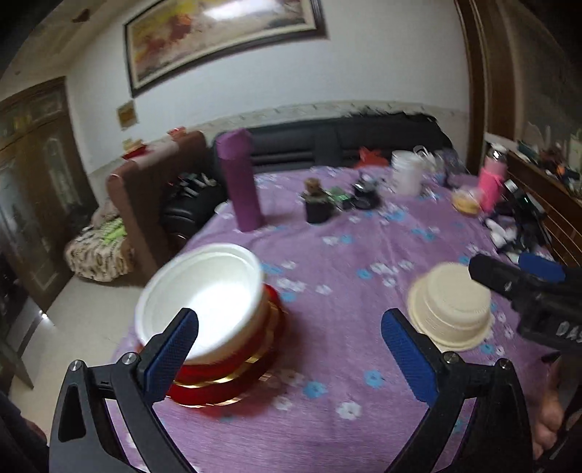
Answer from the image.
Prompt: Between point (220, 132) and point (431, 205), what's closest to the camera?
Response: Between point (220, 132) and point (431, 205), the one more in the foreground is point (431, 205).

Prompt: Between point (408, 244) and point (426, 127), what's closest to the camera?
Response: Between point (408, 244) and point (426, 127), the one more in the foreground is point (408, 244).

Prompt: Between point (426, 140) and point (183, 269), what's closest to the camera?
Response: Between point (426, 140) and point (183, 269), the one more in the foreground is point (183, 269).

